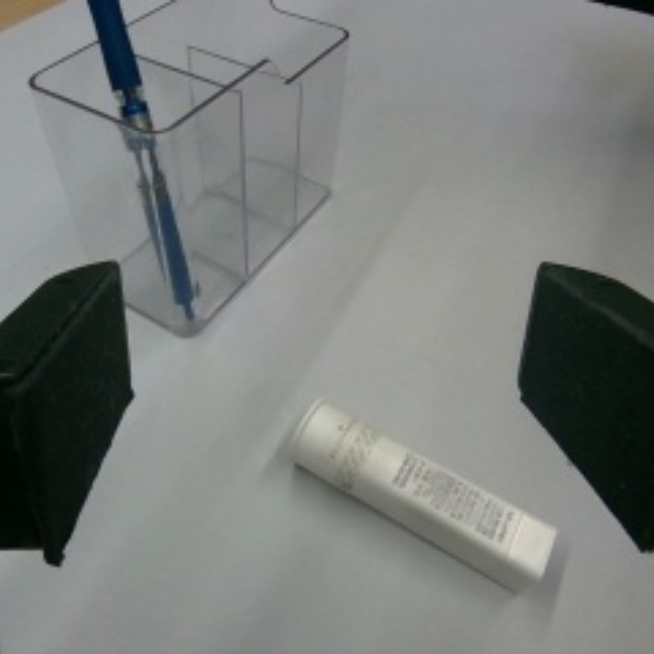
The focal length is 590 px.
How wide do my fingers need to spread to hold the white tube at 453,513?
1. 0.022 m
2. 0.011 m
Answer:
1
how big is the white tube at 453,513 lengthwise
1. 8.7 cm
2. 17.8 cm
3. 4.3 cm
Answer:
1
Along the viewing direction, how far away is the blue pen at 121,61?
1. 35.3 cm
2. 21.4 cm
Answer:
2
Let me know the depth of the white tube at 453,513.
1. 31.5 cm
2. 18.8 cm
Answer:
2
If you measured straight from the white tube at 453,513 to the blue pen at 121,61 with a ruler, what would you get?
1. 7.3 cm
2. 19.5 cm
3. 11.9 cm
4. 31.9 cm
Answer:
2
